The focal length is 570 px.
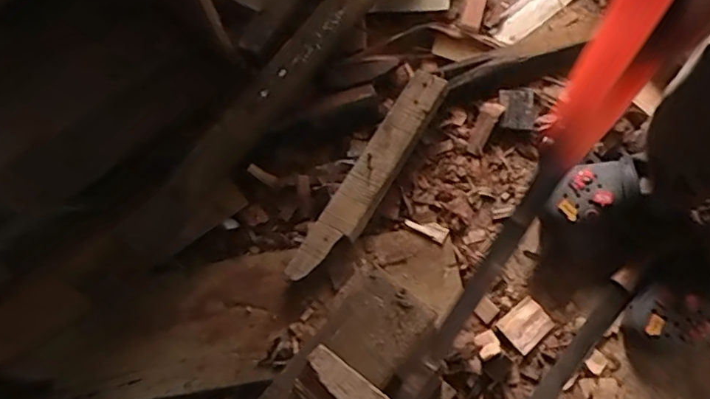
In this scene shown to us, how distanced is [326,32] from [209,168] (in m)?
0.29

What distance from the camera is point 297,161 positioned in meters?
0.96

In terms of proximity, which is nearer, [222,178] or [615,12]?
[615,12]

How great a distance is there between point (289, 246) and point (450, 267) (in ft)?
0.83

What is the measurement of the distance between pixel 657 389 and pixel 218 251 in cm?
69.0

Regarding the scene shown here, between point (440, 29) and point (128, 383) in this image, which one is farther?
point (440, 29)

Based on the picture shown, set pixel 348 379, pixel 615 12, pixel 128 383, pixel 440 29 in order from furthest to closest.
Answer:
pixel 440 29
pixel 128 383
pixel 348 379
pixel 615 12

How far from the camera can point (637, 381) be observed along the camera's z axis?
793mm

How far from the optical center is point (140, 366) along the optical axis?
0.83m

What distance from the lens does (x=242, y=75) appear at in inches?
41.59

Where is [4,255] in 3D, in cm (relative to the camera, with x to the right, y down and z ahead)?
(-53.6, 8.6, 93.3)

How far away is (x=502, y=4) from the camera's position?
105.9cm

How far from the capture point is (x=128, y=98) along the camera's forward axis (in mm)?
978

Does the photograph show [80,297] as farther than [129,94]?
No

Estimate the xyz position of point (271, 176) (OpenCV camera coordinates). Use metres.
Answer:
(-0.135, -0.038, 0.944)

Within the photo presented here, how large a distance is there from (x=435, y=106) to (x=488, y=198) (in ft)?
0.57

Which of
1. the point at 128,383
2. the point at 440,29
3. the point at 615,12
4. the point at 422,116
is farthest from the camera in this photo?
the point at 440,29

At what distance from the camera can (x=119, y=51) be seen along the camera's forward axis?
4.066 feet

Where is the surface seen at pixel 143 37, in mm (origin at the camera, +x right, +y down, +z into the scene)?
(-470, -363, 1324)

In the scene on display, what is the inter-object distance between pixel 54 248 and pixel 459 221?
2.158 feet

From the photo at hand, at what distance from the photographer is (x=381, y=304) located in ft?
1.08

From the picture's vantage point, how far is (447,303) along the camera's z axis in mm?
817

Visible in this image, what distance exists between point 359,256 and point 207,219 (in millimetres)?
241
